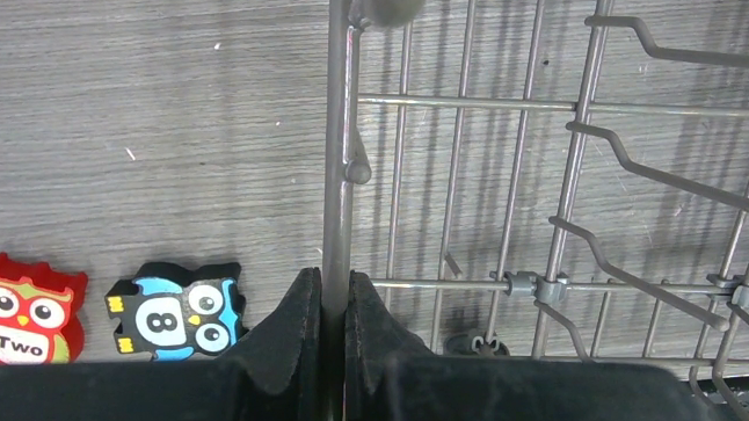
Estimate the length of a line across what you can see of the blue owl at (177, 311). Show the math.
Real span ≈ 6.9 cm
Edges: (108, 311), (241, 311)
Span in pixels = 241 − 108 = 133 px
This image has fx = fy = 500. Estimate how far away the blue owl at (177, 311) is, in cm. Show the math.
Depth = focal length × real span / span in pixels = 500 × 6.9 / 133 = 25.9 cm
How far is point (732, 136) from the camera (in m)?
0.265
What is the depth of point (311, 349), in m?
0.085
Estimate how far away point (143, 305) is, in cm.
26.2
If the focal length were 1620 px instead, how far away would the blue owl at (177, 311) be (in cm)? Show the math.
Depth = focal length × real span / span in pixels = 1620 × 6.9 / 133 = 84.0 cm
